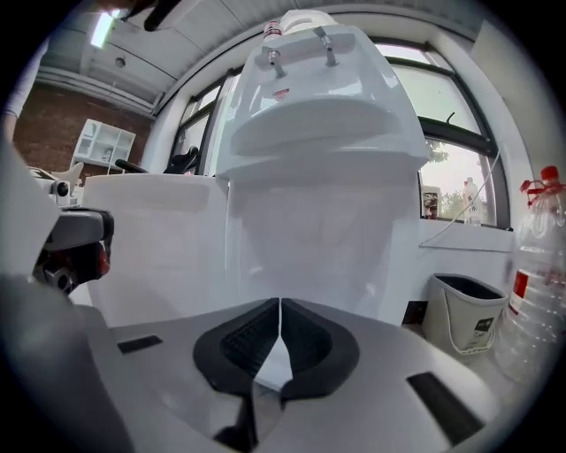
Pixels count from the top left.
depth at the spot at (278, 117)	12 cm.
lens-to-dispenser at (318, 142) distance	12 cm.
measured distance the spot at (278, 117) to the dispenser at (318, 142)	5 cm.
